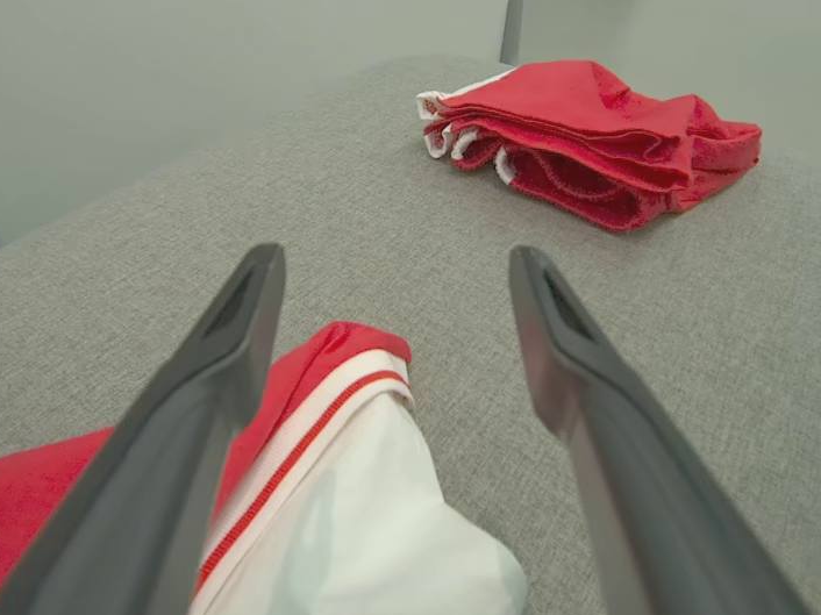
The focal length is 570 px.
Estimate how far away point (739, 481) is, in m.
0.187
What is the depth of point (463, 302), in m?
0.248
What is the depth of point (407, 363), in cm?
21.5
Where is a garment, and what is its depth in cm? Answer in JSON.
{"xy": [609, 152], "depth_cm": 27.3}
